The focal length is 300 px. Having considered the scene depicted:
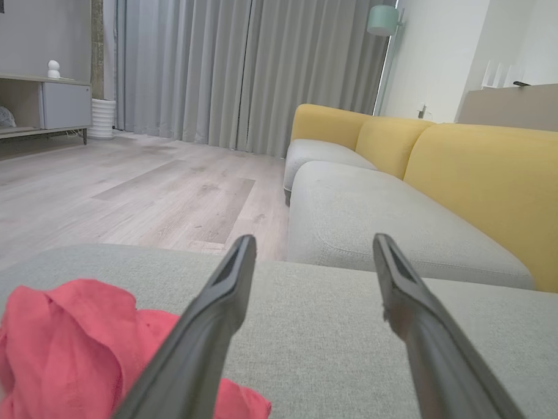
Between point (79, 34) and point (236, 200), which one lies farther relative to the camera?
point (79, 34)

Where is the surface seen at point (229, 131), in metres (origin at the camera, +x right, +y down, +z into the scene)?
(-0.563, -0.903, 3.605)

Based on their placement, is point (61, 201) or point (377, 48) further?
point (377, 48)

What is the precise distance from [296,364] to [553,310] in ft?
1.409

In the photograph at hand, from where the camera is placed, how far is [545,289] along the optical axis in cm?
64.4

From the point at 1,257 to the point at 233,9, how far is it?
3216mm

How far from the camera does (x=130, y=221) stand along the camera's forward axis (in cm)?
138.1

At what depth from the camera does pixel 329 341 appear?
28.3 centimetres

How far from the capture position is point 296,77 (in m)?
3.425

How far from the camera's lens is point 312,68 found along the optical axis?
11.123ft

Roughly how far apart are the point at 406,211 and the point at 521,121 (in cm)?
89.7

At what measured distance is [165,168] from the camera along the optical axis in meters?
2.333

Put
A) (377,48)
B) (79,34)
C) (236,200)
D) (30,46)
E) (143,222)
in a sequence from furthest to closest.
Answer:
(377,48)
(79,34)
(30,46)
(236,200)
(143,222)

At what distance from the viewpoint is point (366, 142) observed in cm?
242.6

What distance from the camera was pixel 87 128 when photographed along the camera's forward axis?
8.525ft

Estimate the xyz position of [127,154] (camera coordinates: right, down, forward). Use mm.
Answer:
(-1208, -440, 2550)

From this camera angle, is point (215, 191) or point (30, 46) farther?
point (30, 46)

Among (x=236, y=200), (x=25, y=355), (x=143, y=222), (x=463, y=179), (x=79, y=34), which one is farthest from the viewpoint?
(x=79, y=34)

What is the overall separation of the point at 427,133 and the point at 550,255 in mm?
966

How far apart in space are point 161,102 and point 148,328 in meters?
3.747

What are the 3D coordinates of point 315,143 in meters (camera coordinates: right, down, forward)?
(0.303, -0.533, 2.424)

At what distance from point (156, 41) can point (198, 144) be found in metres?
1.126

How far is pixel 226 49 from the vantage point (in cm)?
336.6
